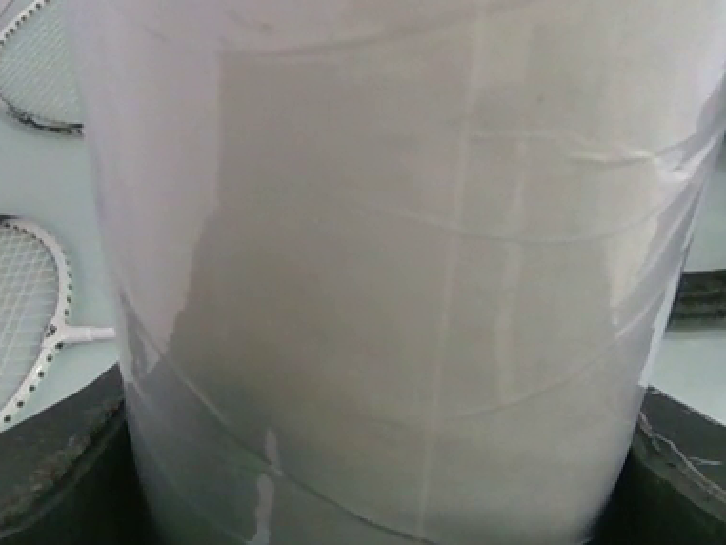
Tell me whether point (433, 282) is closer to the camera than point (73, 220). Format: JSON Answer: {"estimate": true}
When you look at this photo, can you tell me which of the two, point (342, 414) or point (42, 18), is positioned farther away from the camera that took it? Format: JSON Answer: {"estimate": "point (42, 18)"}
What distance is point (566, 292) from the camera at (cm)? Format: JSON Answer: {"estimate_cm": 6.4}
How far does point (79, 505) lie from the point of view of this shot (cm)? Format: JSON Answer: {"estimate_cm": 7.9}
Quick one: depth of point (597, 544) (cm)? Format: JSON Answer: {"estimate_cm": 9.7}
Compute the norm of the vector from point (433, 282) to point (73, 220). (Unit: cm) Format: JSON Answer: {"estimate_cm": 53.0}
